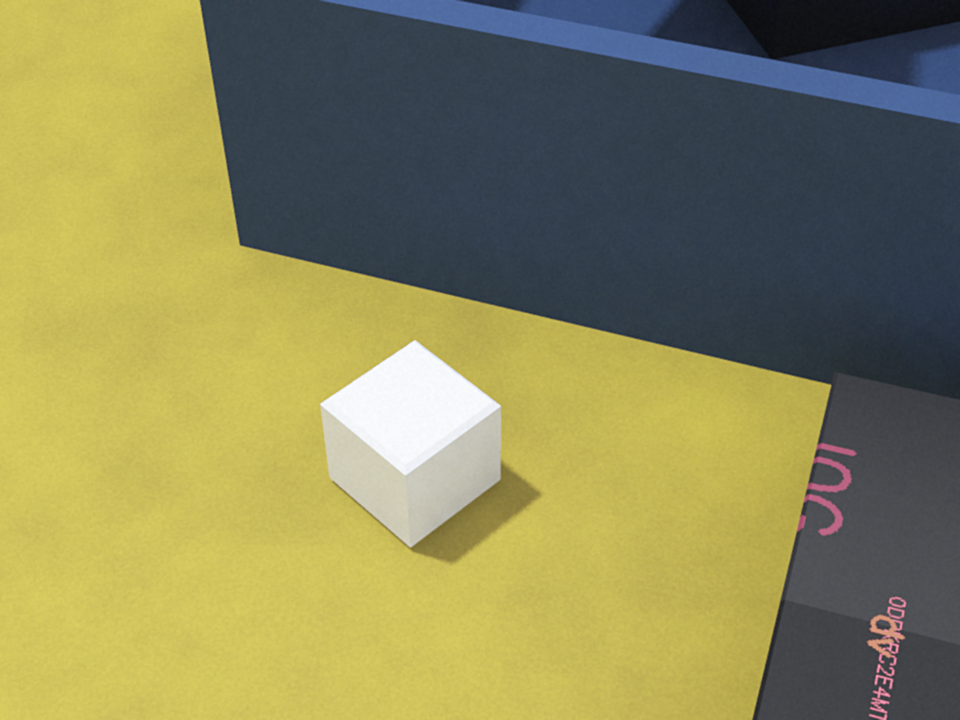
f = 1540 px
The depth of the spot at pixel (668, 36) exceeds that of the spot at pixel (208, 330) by 7 centimetres.
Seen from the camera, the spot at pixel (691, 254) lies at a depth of 33 centimetres.
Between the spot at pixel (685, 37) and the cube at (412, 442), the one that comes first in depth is the cube at (412, 442).
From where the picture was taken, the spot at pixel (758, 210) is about 31 centimetres away.
